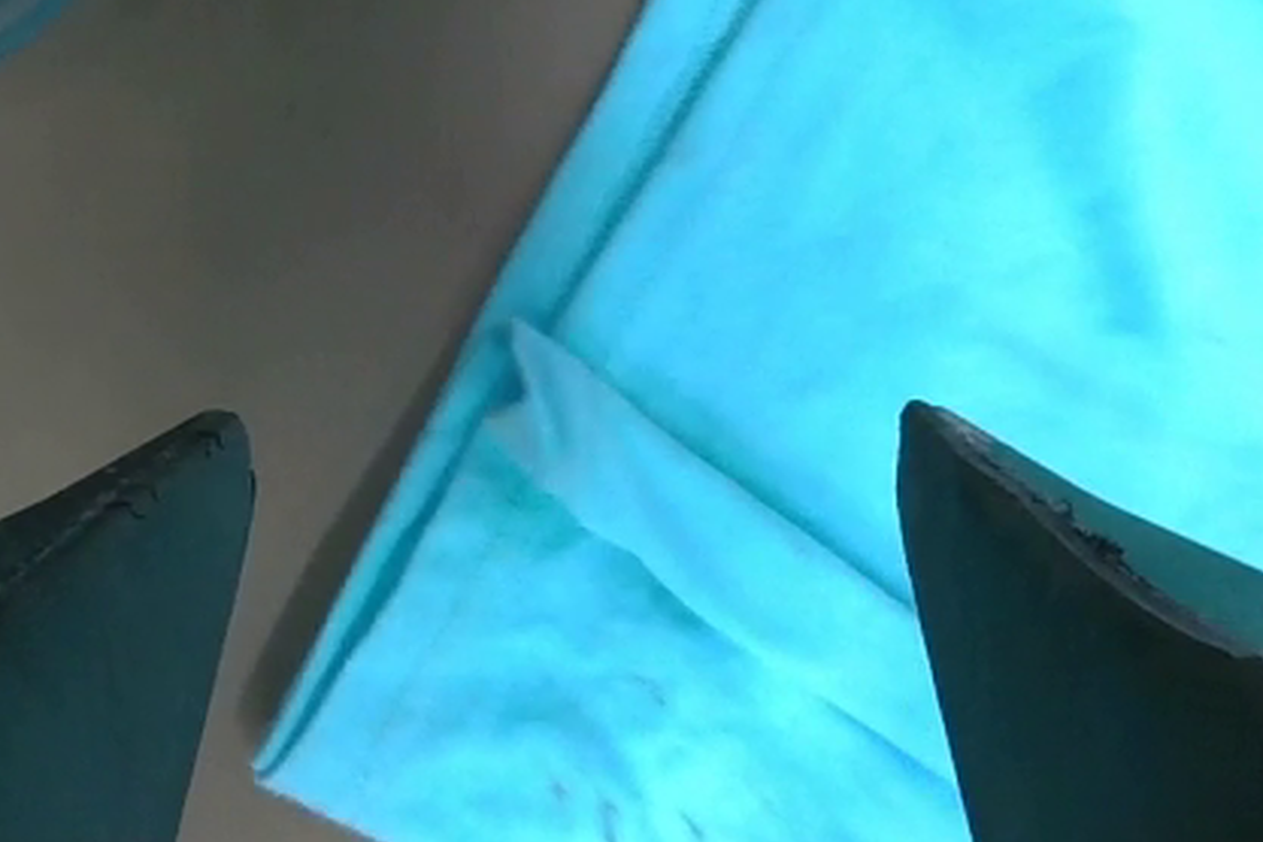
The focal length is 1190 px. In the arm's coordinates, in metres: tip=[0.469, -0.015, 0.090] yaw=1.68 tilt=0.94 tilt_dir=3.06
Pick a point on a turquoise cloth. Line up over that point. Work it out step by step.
Turquoise cloth: at (1061, 95)
Going straight down, the gripper lands at: (478, 408)
Gap right in the picture ≈ 0.119 m
Gap up in the picture ≈ 0.062 m
Picture right, in the arm's axes = (cos(yaw), sin(yaw)) = (cos(1.68), sin(1.68)) = (-0.109, 0.994)
Picture up, in the arm's axes = (-sin(yaw), cos(yaw)) = (-0.994, -0.109)
Move = gap right × picture right + gap up × picture up = 0.119 × (-0.109, 0.994) + 0.062 × (-0.994, -0.109) = (-0.075, 0.112) m
Target = tip + move = (0.469, -0.015) + (-0.075, 0.112) = (0.394, 0.097) m
Distance to move = √((-0.075)² + 0.112²) = 0.135 m
Lined up already (within 0.02 m)? 0.135 ≥ 0.02, so no
